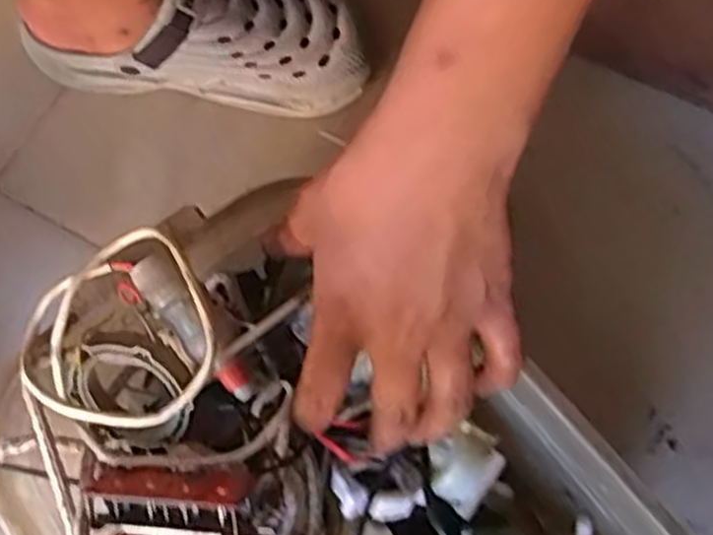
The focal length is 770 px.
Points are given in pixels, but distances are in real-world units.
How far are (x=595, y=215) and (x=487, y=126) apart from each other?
13.45 inches

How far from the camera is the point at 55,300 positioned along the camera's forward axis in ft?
1.25

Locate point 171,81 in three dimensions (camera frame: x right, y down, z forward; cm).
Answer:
(-14.5, -14.6, 59.7)

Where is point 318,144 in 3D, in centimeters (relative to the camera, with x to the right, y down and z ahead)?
(-3.1, -10.0, 62.4)

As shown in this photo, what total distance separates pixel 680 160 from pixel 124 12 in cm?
44.1

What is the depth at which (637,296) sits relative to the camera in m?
0.59

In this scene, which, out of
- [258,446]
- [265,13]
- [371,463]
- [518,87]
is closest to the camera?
[518,87]

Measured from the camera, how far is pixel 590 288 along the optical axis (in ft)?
1.96

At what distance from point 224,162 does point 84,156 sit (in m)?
0.12

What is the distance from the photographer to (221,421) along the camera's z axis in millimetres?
398

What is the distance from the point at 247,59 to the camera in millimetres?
567

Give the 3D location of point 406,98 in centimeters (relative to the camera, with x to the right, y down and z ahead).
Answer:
(1.9, -6.6, 30.0)

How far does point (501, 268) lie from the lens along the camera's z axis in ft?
1.11

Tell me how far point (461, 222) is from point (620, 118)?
1.212ft

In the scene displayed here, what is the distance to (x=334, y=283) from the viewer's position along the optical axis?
33.0 centimetres

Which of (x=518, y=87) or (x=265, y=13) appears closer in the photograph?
(x=518, y=87)

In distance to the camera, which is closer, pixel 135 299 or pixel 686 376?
pixel 135 299

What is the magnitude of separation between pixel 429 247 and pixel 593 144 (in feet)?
1.17

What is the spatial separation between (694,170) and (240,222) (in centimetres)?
40.7

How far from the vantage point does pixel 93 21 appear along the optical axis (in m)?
0.53

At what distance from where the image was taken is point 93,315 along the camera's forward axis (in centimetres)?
38.3

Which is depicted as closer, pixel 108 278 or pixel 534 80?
pixel 534 80

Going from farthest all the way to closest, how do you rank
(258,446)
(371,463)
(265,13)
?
(265,13), (371,463), (258,446)
